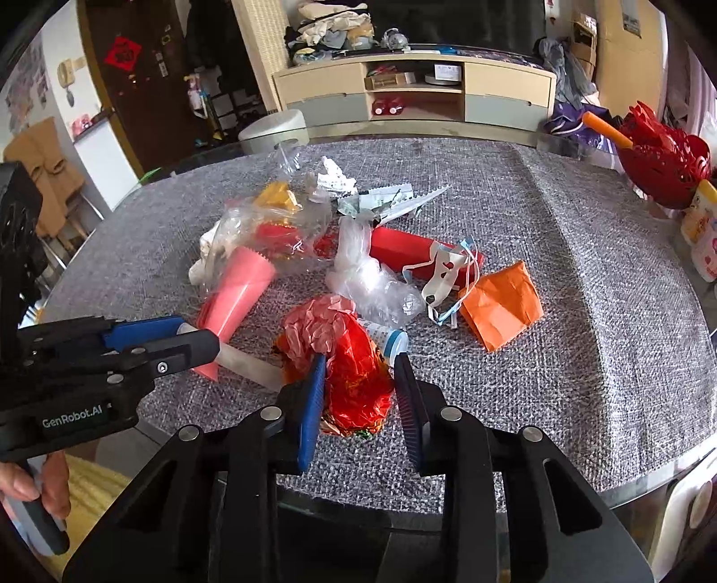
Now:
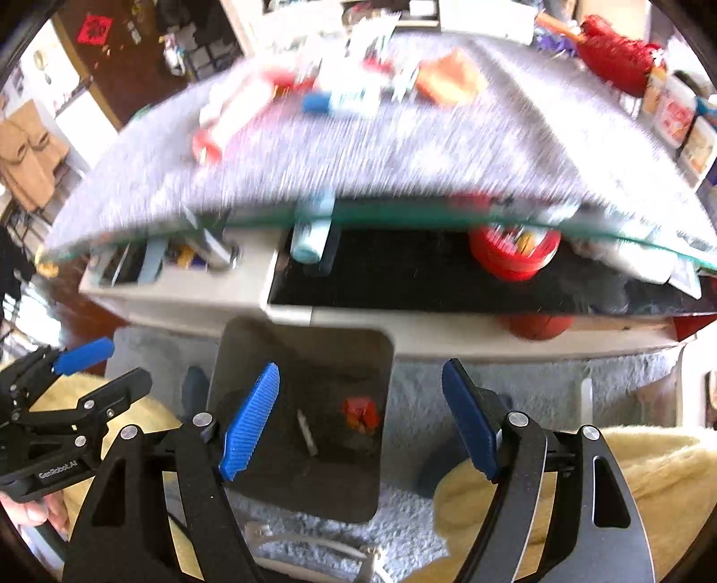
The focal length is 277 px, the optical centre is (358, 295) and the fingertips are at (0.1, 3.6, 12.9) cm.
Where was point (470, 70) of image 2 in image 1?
[529, 293]
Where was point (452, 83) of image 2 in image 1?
[506, 310]
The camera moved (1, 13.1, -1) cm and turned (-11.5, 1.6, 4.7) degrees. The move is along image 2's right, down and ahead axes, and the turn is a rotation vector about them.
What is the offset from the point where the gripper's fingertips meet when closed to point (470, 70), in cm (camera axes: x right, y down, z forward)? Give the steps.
In image 1: (529, 293)
Lens distortion: too large to triangulate
Depth ≈ 14.3 cm
Right of the camera ≈ 8.5 cm
Down from the camera ≈ -16.9 cm
Offset = (right, down, depth) - fingertips = (8.5, -16.9, 14.3) - (0.1, 3.6, 12.9) = (8.4, -20.5, 1.4) cm
Between the fingers? no
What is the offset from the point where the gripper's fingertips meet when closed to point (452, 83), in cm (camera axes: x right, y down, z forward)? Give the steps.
In image 1: (506, 310)
Lens distortion: too large to triangulate
Depth ≈ 15.3 cm
Right of the camera ≈ 7.1 cm
Down from the camera ≈ -15.8 cm
Offset = (right, down, depth) - fingertips = (7.1, -15.8, 15.3) - (0.1, 3.6, 12.9) = (7.0, -19.4, 2.4) cm
Between the fingers? no
